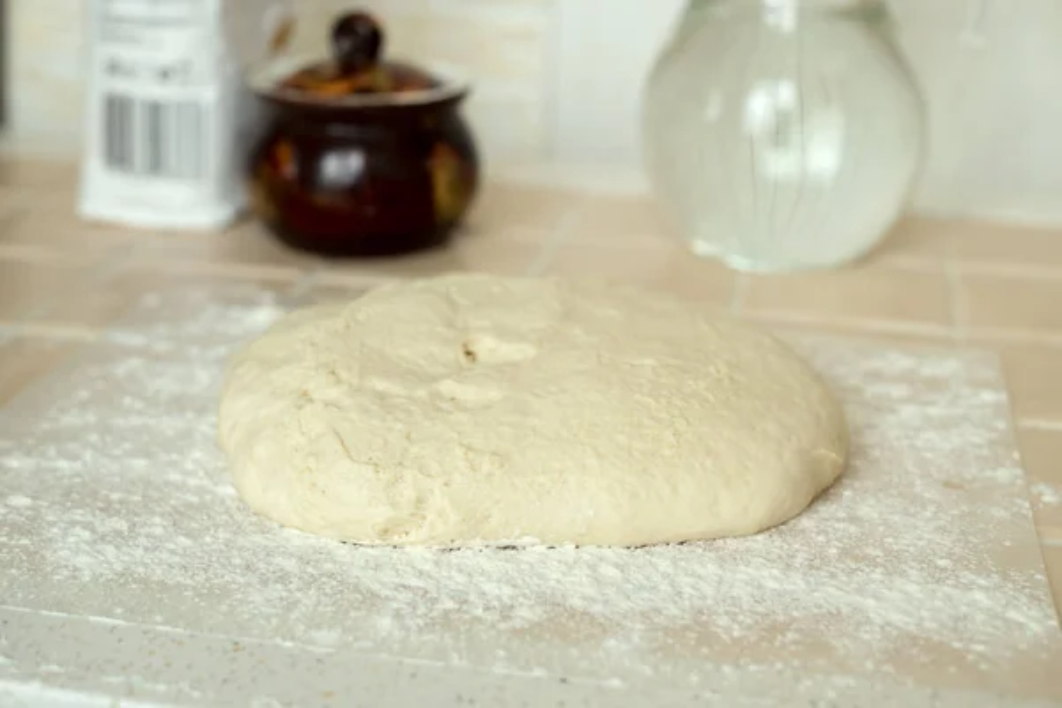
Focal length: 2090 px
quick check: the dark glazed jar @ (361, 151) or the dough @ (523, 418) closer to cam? The dough.
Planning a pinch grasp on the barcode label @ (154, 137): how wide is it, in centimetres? About 5.6 cm.
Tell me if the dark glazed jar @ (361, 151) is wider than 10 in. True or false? False.
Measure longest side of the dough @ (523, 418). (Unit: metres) About 0.253 m.
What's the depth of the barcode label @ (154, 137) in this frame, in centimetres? About 111.7 cm.
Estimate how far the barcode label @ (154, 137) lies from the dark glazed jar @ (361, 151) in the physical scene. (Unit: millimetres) About 129 mm.
